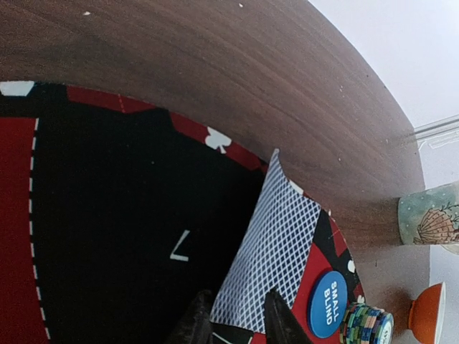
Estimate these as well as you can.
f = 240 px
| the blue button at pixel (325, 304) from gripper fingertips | 3in. |
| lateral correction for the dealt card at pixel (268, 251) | Right. |
